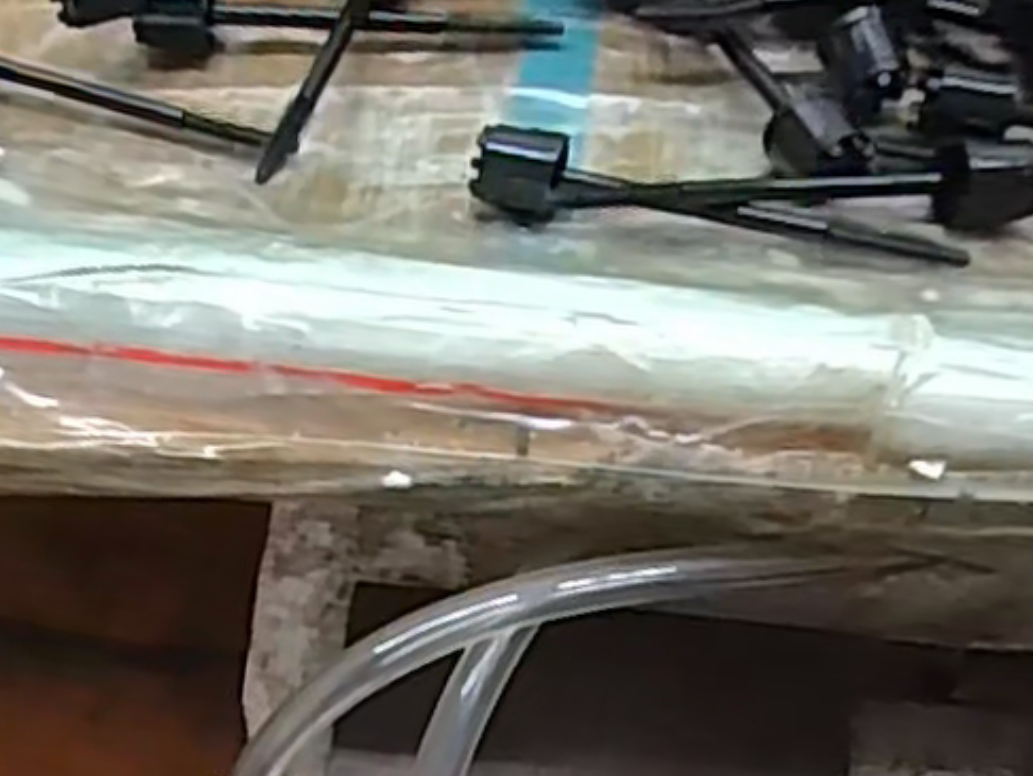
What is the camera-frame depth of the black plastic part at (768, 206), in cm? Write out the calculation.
Edge pixels: (469, 193), (959, 246)
Real span across the view: about 8.7 cm
Apparent span = sqrt((959 - 469)^2 + (246 - 193)^2) = 493 px
Focal length: about 1380 px
Depth = focal length * real span / apparent span = 1380 * 8.7 / 493 = 24.4 cm
